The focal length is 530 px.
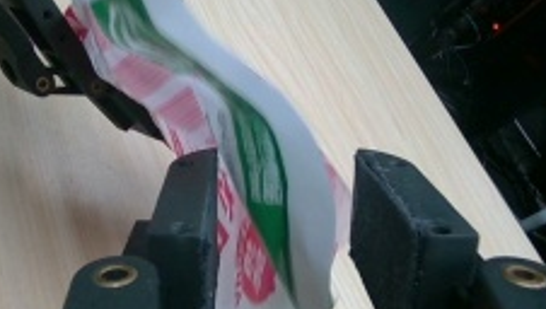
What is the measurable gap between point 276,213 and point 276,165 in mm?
11

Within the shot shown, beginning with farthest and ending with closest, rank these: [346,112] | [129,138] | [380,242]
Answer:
[346,112] → [129,138] → [380,242]

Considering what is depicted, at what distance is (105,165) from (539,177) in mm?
1992

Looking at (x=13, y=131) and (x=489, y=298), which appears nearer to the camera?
(x=489, y=298)

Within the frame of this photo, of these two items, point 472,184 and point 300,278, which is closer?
point 300,278

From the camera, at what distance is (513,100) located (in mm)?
1707

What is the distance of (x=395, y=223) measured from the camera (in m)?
0.082

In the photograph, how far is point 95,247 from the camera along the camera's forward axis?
26.7cm

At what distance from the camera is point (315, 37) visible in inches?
20.63

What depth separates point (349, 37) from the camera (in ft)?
1.862

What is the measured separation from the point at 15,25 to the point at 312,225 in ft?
0.449

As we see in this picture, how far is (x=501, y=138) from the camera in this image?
2109mm

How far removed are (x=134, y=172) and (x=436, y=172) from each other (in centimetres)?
31.4

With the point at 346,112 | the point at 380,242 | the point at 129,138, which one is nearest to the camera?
the point at 380,242

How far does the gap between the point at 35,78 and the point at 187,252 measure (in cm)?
15.0

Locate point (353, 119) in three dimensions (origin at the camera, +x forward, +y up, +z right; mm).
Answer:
(481, 32, 72)

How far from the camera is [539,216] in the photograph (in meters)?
1.649

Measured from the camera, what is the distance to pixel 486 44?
1981 millimetres

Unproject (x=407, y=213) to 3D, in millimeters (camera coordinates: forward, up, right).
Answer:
(80, -9, 20)

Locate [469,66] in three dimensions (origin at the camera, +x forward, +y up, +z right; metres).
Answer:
(2.003, 0.328, 0.730)

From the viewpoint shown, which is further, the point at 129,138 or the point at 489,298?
the point at 129,138

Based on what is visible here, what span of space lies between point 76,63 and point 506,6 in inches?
80.77

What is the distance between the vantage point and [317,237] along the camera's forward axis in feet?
0.365
